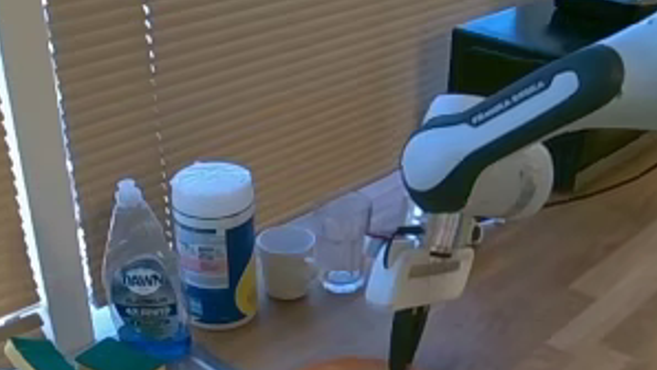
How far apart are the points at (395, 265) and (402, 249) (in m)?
0.02
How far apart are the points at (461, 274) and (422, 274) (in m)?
0.11
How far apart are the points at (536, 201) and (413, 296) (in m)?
0.18
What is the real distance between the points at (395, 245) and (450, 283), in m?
0.15
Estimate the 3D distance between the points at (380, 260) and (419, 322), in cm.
13.0
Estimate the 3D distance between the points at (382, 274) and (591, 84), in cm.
31.9
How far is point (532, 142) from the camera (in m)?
0.84
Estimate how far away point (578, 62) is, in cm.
79.7
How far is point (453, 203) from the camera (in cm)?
90.1
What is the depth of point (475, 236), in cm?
109.8
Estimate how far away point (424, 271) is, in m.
1.05
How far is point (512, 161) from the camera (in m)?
0.93
